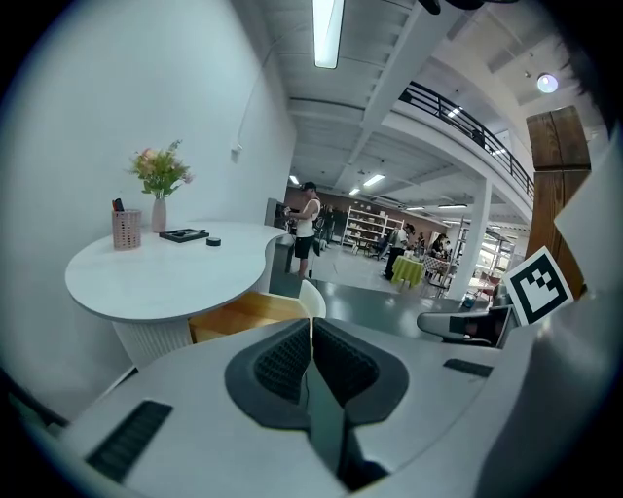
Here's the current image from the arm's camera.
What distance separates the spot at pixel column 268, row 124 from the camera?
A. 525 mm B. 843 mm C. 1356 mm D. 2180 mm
C
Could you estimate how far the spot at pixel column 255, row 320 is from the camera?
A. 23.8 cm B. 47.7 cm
B
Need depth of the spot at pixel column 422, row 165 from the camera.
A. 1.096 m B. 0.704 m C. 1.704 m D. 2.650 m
D
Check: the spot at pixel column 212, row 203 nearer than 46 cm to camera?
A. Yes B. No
B
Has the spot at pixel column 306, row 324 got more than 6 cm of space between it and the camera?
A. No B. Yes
B
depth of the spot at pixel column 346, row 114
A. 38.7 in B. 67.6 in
B
